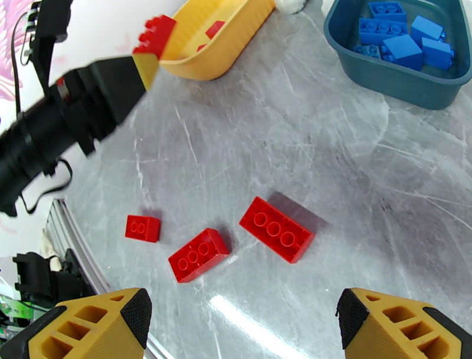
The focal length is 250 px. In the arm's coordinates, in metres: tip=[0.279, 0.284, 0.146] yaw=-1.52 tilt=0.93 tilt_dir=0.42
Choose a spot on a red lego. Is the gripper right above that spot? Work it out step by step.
Red lego: at (284, 236)
Going straight down, the gripper lands at: (313, 283)
Offset right in the picture: about -0.020 m
Offset up in the picture: about 0.045 m
Picture right, in the arm's axes = (cos(yaw), sin(yaw)) = (cos(-1.52), sin(-1.52)) = (0.051, -0.999)
Picture up, in the arm's axes = (-sin(yaw), cos(yaw)) = (0.999, 0.051)
Move = offset right * picture right + offset up * picture up = -0.020 * (0.051, -0.999) + 0.045 * (0.999, 0.051) = (0.044, 0.022) m
Target = tip + move = (0.279, 0.284) + (0.044, 0.022) = (0.323, 0.306) m
Length of the move = sqrt(0.044^2 + 0.022^2) = 0.049 m
Lined up (within 0.02 m)? 0.049 >= 0.02, so no
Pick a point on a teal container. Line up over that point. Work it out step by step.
Teal container: at (431, 87)
Going straight down, the gripper lands at: (313, 283)
Offset right in the picture: about 0.139 m
Offset up in the picture: about 0.140 m
Picture right, in the arm's axes = (cos(yaw), sin(yaw)) = (cos(-1.52), sin(-1.52)) = (0.051, -0.999)
Picture up, in the arm's axes = (-sin(yaw), cos(yaw)) = (0.999, 0.051)
Move = offset right * picture right + offset up * picture up = 0.139 * (0.051, -0.999) + 0.140 * (0.999, 0.051) = (0.147, -0.132) m
Target = tip + move = (0.279, 0.284) + (0.147, -0.132) = (0.426, 0.152) m
Length of the move = sqrt(0.147^2 + (-0.132)^2) = 0.198 m
Lined up before moving (within 0.02 m)? 0.198 >= 0.02, so no
